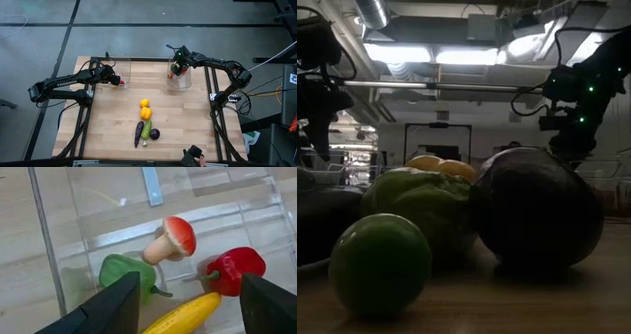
Which is more close to camera, the red pepper at (235, 269) or the spot at (132, 305)? the spot at (132, 305)
Which is more close to camera, the mushroom at (171, 239) or the spot at (279, 174)? the mushroom at (171, 239)
Which is more close to camera, the spot at (31, 286) or the spot at (257, 177)? the spot at (31, 286)
Tell me how far into the scene the spot at (223, 247) sits, measured from the camera. (Unit: inches) approximately 8.3 inches
How far off is the spot at (113, 241) from whoever took this picture (inches)? approximately 8.0 inches
